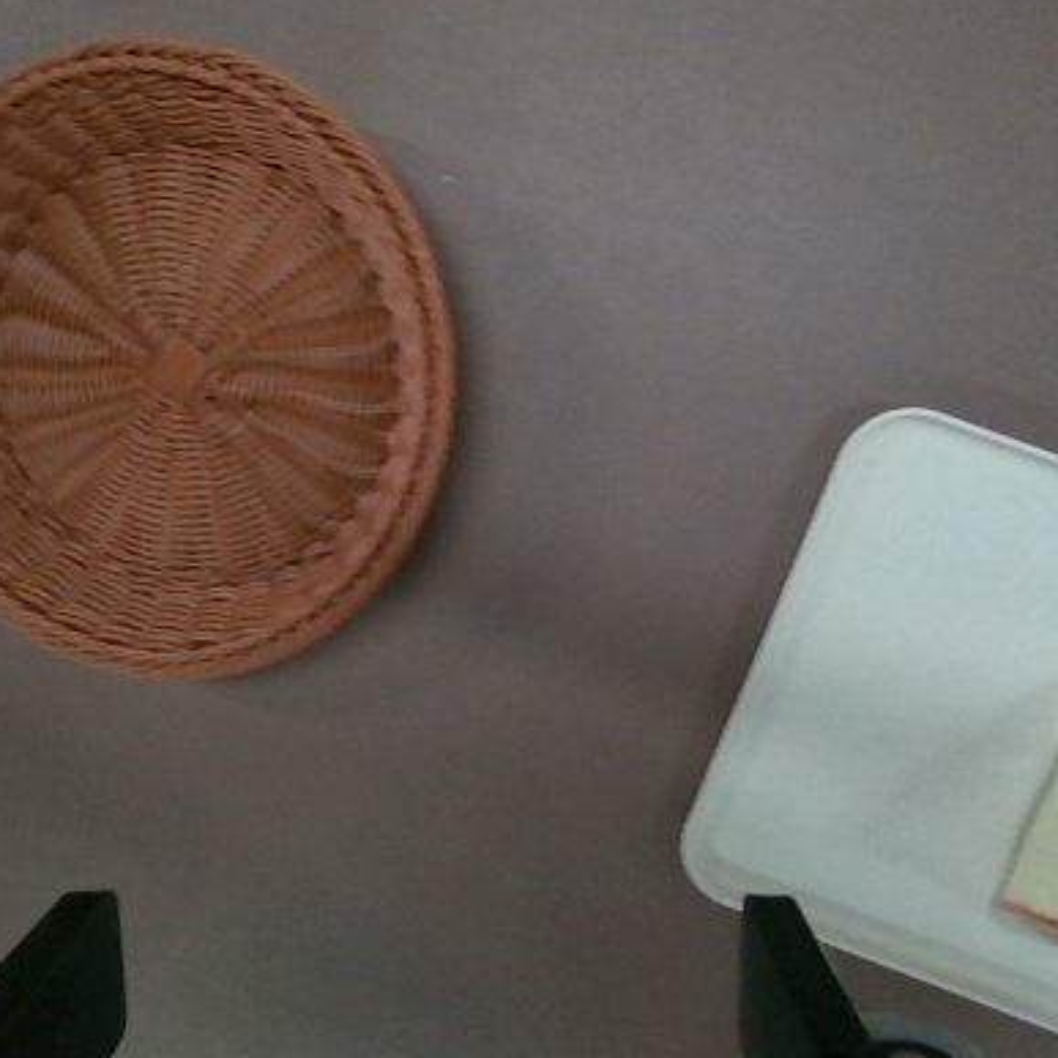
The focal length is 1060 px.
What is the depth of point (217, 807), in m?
0.587
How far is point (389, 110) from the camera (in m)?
0.506
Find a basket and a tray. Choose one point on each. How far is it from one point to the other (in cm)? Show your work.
Basket: pixel (162, 329), depth: about 52.9 cm
Tray: pixel (977, 567), depth: about 50.2 cm
Gap in the image plane: about 41.3 cm
Depth gap = 52.9 - 50.2 = 2.7 cm
Distance = sqrt(gap in the image plane^2 + depth gap^2) = sqrt(41.3^2 + 2.7^2) = 41.4 cm
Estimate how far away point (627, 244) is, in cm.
50.2
